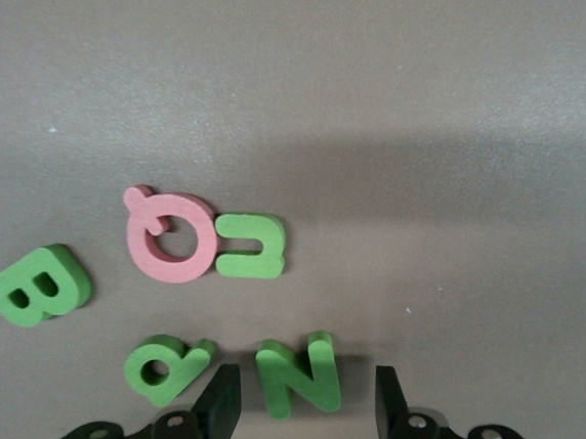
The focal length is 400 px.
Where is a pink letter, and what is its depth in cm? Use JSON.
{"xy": [149, 209], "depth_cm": 13.9}
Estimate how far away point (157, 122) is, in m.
0.139
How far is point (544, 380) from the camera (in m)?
0.168
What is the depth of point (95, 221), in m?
0.146
